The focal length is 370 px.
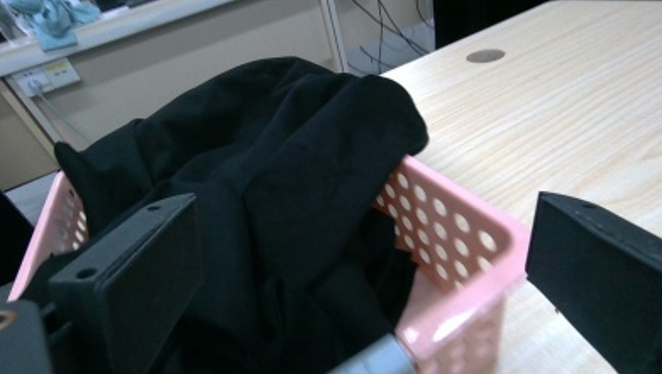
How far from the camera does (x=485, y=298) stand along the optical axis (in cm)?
12.3

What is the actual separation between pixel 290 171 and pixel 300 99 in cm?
7.6

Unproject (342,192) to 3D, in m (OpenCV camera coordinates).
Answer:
(0.006, 0.003, 0.187)

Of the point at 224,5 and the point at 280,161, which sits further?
the point at 224,5

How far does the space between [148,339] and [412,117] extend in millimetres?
182

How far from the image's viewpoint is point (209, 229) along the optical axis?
0.566 feet

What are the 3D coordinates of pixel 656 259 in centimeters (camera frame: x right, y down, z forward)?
(5.5, 1.2, 6.1)

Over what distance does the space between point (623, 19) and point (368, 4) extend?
131.8cm

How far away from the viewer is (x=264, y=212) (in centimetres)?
18.7

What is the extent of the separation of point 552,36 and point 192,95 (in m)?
0.476

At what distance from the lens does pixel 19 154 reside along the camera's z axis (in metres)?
1.316

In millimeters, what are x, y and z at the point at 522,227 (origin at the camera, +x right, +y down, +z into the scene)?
(74, 16, 141)

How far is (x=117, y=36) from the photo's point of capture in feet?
4.187

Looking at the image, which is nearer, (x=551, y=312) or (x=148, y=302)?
(x=148, y=302)

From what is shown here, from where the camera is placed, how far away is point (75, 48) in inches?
48.59

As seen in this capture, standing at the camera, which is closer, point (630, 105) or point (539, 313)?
point (539, 313)

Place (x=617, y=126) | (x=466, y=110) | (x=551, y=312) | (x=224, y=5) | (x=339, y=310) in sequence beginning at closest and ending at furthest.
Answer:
(x=339, y=310) → (x=551, y=312) → (x=617, y=126) → (x=466, y=110) → (x=224, y=5)

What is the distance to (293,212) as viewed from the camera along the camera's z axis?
18.5 centimetres

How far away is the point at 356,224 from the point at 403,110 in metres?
0.077

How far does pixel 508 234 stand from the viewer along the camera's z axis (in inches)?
5.56

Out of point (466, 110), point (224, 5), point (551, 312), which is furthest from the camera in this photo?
point (224, 5)

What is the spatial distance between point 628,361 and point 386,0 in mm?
1846

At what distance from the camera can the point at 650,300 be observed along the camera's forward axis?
0.199ft
